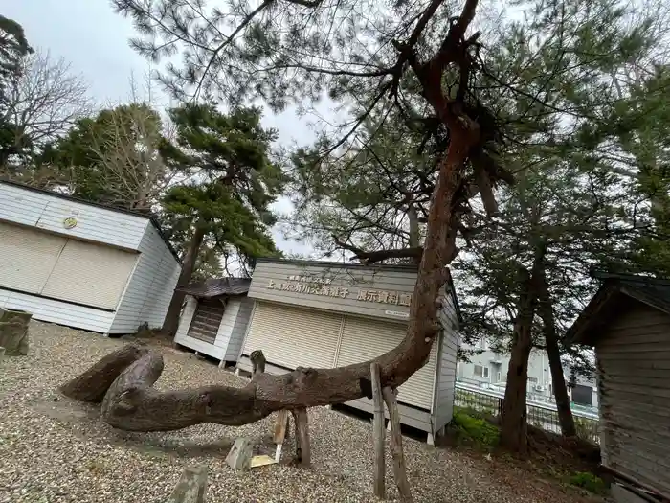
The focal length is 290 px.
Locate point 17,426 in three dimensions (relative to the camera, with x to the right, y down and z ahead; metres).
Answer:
(-2.94, 1.62, 2.69)

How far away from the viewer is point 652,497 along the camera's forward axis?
152 inches

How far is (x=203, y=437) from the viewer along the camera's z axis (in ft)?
11.5

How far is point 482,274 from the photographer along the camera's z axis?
5.66 metres

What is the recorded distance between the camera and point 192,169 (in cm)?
1177

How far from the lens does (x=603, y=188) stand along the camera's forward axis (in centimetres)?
404

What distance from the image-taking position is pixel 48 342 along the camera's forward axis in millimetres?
5977

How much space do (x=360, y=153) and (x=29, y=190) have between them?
9760 millimetres

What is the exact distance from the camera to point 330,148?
4.63 m

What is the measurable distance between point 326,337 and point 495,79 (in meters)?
6.04

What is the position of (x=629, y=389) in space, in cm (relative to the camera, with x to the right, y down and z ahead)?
(461, 216, 455)

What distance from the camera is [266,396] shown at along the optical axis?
3252 mm

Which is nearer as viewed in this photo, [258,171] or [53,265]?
[53,265]

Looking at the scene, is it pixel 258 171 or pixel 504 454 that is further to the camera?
pixel 258 171

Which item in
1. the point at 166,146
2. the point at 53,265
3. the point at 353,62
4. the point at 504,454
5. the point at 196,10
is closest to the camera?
the point at 196,10

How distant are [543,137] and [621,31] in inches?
45.6

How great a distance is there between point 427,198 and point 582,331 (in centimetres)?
384

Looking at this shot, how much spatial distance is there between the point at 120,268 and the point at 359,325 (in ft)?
24.1

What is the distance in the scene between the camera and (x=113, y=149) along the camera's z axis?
12.9 m

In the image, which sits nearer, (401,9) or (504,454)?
(401,9)

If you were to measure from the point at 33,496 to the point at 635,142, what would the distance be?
6108 millimetres

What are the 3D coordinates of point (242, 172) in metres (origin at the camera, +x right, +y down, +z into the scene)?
(-3.78, -3.21, 11.88)

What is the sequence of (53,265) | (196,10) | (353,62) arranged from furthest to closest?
(53,265) > (353,62) > (196,10)
